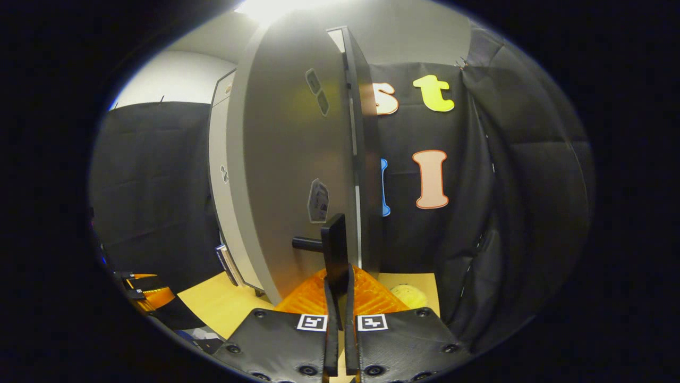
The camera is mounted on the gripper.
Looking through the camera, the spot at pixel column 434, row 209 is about 71.5 cm away.
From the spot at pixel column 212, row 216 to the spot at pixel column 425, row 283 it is 148.3 cm.
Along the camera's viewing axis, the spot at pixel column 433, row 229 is 73.1 cm out.
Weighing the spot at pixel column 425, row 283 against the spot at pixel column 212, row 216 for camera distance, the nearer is the spot at pixel column 425, row 283.
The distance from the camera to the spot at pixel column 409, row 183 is 72.5 cm.
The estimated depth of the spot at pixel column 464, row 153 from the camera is 63.1 cm.
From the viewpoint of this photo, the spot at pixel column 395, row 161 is 72.6 cm away.
